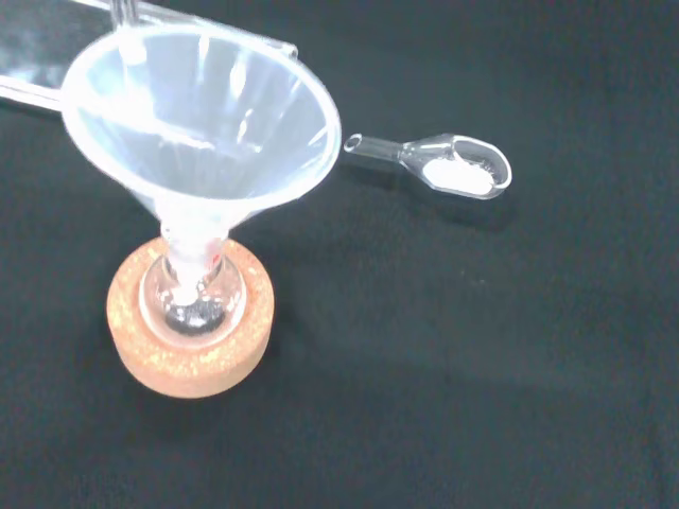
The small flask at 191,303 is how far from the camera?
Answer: approximately 30.1 centimetres
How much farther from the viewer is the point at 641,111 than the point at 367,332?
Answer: approximately 12.4 centimetres
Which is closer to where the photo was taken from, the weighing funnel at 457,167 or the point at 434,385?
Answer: the point at 434,385
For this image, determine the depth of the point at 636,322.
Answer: approximately 39.1 centimetres
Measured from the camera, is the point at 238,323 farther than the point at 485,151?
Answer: no
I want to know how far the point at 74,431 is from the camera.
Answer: approximately 30.7 centimetres
